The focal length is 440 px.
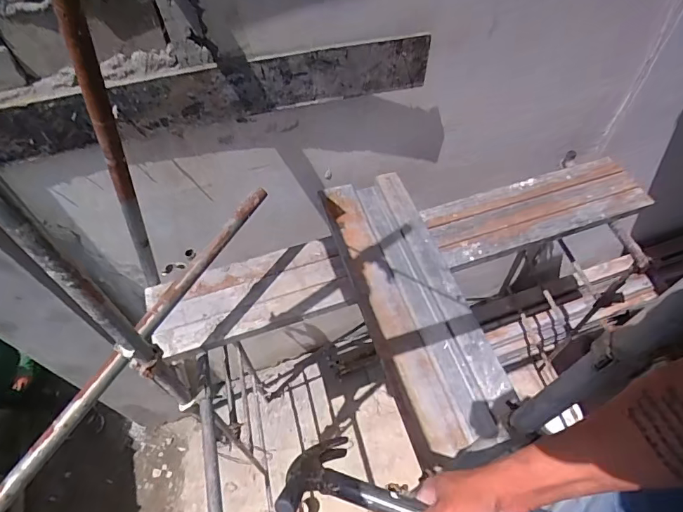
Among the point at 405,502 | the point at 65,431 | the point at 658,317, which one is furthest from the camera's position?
the point at 65,431

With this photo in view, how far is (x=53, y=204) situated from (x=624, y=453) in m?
1.852

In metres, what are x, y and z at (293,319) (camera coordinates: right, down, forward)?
(-0.176, 0.232, 1.615)

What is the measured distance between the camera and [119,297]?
213.1 cm

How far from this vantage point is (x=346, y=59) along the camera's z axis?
1412 mm

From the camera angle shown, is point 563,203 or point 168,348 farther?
point 563,203

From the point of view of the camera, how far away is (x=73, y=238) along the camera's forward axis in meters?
1.793

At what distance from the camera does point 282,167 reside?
1810 mm

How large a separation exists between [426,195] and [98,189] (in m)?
1.367

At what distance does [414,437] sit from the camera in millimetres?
1302

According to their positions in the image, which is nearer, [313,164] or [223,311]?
[223,311]

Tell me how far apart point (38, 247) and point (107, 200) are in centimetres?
106.8

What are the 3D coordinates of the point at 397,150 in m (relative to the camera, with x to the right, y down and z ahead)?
(0.235, -0.443, 1.864)

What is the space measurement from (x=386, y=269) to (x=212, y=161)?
0.780 m

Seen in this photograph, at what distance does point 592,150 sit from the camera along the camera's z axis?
211.0 centimetres

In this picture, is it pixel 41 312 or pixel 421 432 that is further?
pixel 41 312

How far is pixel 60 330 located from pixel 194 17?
1557 millimetres

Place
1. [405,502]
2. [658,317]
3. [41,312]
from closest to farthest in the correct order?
[405,502], [658,317], [41,312]

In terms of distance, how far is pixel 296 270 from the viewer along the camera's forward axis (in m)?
1.676

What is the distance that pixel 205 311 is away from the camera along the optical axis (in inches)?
62.71

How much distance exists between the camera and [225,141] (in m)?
1.636

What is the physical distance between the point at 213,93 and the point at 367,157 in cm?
68.9

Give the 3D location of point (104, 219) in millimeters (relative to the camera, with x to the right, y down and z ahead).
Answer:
(-959, -146, 1788)
